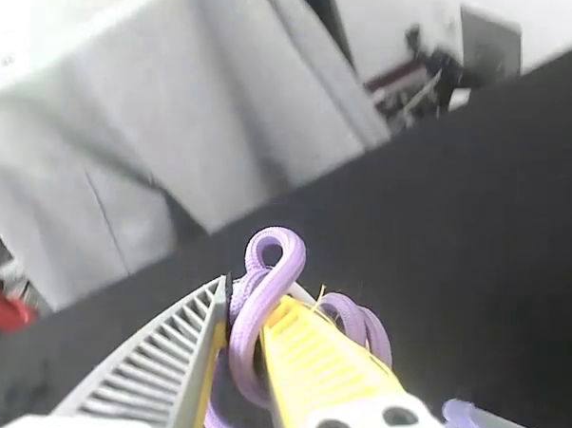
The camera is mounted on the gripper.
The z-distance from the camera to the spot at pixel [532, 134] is 460 mm.
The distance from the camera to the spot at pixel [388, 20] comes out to 1836 mm.
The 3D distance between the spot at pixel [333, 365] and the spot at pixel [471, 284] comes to 316 mm.
